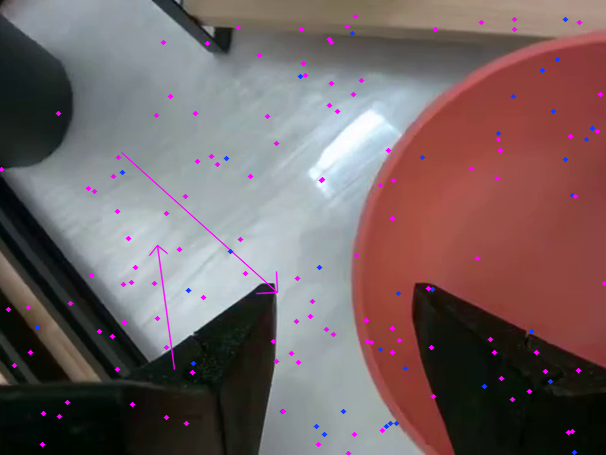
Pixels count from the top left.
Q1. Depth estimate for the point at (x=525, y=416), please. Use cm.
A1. Roughly 5.9 centimetres from the viewpoint.

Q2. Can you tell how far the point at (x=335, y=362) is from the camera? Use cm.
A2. Around 24.1 centimetres.

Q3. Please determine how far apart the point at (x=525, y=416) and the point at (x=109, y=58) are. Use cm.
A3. 28.8 centimetres

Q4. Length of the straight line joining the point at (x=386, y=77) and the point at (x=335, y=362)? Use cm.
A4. roughly 16.8 centimetres

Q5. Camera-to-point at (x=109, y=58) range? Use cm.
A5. The depth is 26.0 centimetres.

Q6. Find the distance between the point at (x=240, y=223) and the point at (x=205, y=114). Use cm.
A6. I'd say 7.0 centimetres.

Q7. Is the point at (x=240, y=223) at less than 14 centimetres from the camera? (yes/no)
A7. no

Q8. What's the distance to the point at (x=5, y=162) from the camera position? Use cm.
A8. The point at (x=5, y=162) sits about 24.4 centimetres away.

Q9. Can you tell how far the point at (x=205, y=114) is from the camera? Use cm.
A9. About 25.2 centimetres.

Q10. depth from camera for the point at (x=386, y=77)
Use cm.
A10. I'd estimate 23.3 centimetres.

